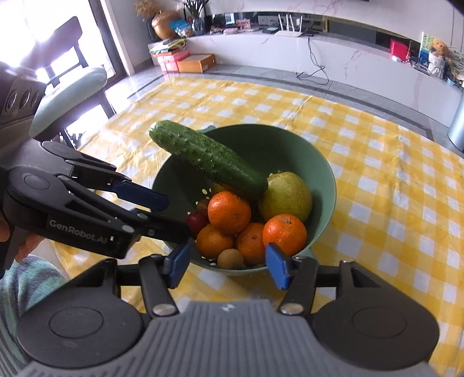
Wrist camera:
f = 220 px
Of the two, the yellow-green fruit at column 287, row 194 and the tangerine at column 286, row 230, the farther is the yellow-green fruit.
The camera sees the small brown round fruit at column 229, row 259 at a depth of 22 centimeters.
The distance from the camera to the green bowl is 28 centimeters.
